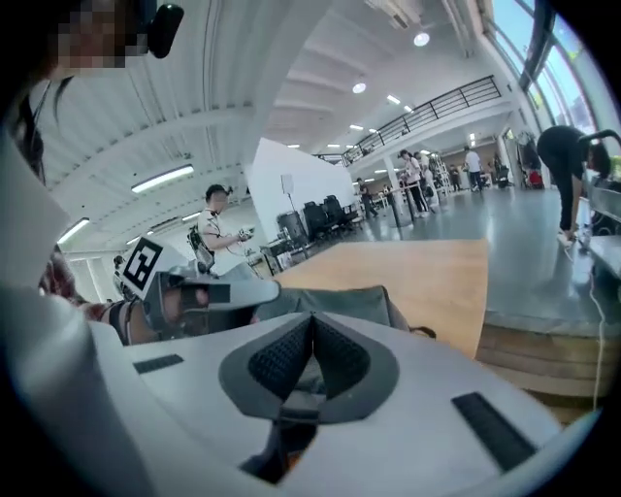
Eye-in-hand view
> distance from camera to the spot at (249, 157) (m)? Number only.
2.730
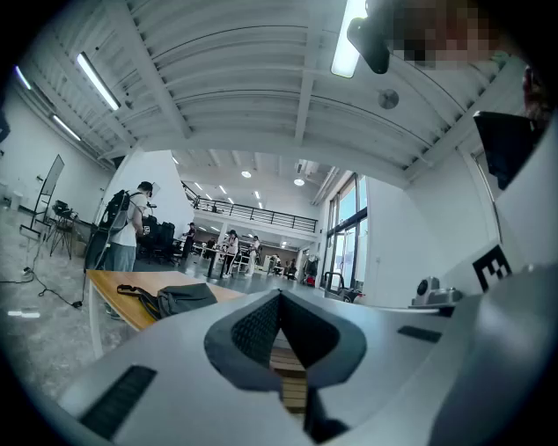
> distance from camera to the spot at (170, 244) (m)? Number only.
3.291
